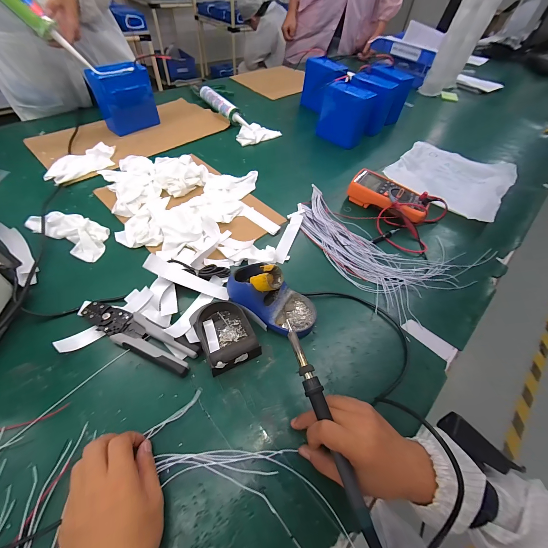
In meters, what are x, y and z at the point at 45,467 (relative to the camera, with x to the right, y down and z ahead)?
(-0.255, 0.216, 0.286)

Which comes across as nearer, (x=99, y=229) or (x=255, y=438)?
(x=255, y=438)

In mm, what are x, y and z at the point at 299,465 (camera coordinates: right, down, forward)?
(31, 229, 307)

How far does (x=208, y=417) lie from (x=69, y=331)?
24.4 cm

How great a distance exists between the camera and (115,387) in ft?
1.15

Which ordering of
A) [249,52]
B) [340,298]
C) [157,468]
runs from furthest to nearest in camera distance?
[249,52], [340,298], [157,468]

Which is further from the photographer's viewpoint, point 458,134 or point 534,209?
point 458,134

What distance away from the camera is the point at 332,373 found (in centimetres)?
38.0

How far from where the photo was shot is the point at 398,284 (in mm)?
485

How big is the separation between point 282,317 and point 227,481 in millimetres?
222

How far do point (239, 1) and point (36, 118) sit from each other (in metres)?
1.72

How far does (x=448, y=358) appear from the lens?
0.41 meters

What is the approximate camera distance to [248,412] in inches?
13.36

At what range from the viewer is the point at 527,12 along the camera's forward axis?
1.50 meters

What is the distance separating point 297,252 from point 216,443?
0.35 m

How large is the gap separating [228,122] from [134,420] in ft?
2.69

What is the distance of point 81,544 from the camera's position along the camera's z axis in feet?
0.73

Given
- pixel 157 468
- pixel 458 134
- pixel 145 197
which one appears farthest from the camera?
pixel 458 134

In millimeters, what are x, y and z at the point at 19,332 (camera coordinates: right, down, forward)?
(-376, 87, 379)

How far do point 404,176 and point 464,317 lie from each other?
1.437 feet

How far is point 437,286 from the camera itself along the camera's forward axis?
1.625 ft

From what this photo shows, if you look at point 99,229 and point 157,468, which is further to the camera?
point 99,229

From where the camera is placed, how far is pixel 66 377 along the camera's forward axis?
35.3 centimetres
